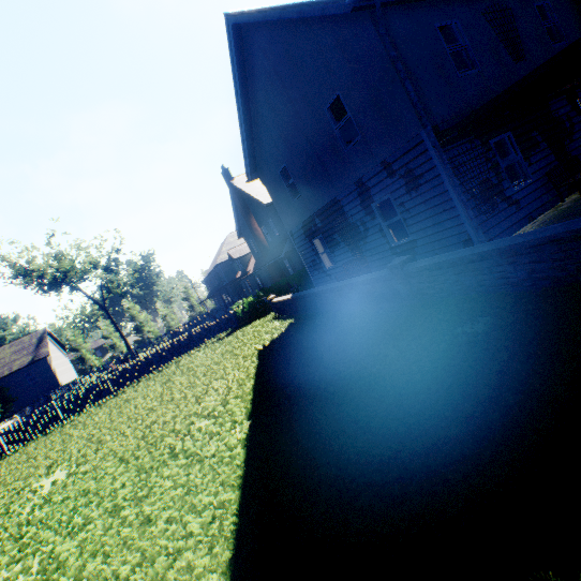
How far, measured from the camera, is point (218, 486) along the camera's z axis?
14.5 feet

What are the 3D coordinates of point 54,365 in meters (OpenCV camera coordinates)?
(-33.88, 10.54, 51.88)

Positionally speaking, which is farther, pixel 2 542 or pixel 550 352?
pixel 2 542

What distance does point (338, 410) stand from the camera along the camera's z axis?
462 centimetres

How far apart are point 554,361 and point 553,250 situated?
209 centimetres

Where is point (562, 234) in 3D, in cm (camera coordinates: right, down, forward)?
(361, -75, 434)

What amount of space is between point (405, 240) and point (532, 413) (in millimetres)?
8377

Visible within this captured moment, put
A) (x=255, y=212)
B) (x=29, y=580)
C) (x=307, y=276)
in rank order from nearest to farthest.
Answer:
(x=29, y=580) → (x=307, y=276) → (x=255, y=212)

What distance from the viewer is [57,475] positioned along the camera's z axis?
9143 mm

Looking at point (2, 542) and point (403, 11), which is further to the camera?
point (403, 11)

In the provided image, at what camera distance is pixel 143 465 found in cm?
643

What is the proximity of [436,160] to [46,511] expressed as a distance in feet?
36.2

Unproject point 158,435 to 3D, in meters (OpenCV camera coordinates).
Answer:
(-2.84, 3.11, 7.76)

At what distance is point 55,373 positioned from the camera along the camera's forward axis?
166 feet

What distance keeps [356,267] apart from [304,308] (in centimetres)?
261

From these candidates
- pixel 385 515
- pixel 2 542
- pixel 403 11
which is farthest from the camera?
pixel 403 11

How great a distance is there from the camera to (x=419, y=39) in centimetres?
851

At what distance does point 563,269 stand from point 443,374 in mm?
2400

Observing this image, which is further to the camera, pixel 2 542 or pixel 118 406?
pixel 118 406

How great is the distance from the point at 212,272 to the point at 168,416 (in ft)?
170

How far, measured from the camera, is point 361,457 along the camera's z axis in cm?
341

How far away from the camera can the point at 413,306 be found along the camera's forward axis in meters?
7.51

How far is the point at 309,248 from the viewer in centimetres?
1654
